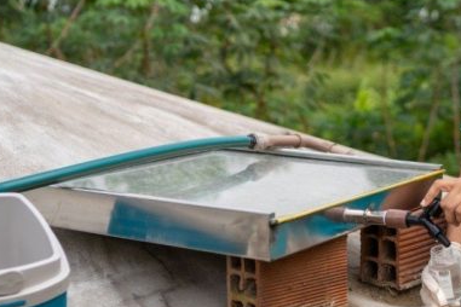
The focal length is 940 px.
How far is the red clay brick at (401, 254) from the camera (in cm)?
200.2
